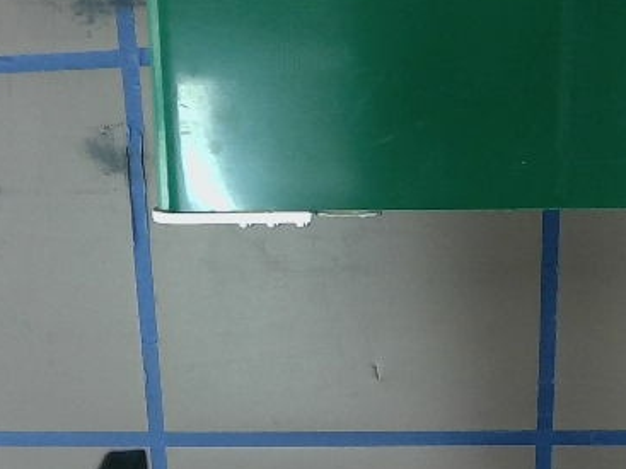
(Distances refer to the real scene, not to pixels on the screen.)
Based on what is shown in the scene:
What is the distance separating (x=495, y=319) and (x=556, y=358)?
4.5cm

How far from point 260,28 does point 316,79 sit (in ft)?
0.119

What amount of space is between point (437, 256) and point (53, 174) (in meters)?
0.231

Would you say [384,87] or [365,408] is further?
[365,408]

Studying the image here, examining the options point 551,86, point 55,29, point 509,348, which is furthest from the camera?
point 509,348

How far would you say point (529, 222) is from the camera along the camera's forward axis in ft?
1.501

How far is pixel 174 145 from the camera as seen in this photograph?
38.8 cm

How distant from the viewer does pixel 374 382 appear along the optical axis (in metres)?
0.489

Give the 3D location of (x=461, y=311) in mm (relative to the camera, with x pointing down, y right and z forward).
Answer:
(46, 89, 474)

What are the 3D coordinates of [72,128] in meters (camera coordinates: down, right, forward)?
(-0.062, -0.140, 0.459)

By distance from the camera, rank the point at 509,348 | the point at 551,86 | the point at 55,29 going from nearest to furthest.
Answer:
1. the point at 551,86
2. the point at 55,29
3. the point at 509,348

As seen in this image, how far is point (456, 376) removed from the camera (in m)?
0.485

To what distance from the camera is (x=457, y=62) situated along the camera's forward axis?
370mm

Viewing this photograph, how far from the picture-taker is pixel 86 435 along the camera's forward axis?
20.11 inches

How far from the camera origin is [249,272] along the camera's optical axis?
18.72 inches

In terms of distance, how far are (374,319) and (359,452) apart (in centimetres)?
8.8

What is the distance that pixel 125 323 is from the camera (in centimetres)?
48.9

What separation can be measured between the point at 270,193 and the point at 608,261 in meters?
0.209

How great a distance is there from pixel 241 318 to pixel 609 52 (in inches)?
10.14

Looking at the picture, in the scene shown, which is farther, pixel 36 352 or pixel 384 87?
pixel 36 352

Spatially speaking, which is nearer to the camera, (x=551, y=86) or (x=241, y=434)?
(x=551, y=86)

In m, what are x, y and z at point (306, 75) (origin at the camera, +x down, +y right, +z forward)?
(-0.076, -0.003, 0.376)

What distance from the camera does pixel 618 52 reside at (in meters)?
0.365
